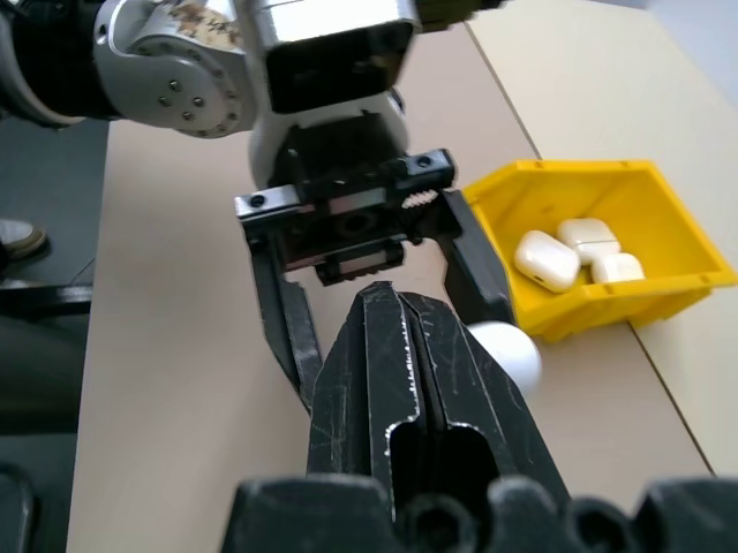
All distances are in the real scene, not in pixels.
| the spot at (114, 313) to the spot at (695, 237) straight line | 40 cm |
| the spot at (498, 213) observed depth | 36 cm |
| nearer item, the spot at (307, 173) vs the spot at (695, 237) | the spot at (307, 173) |
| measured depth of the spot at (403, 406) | 6 cm |
